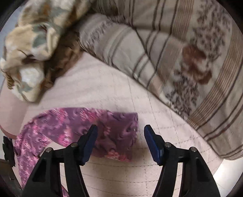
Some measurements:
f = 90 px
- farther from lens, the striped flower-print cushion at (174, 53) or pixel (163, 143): The striped flower-print cushion at (174, 53)
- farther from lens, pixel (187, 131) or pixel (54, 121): Pixel (54, 121)
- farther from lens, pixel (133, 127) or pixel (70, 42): Pixel (70, 42)
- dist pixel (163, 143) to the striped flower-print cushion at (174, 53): 12.5 cm
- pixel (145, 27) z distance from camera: 13.1 cm
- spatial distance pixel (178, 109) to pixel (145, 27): 16.4 cm
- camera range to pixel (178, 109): 14.2 cm
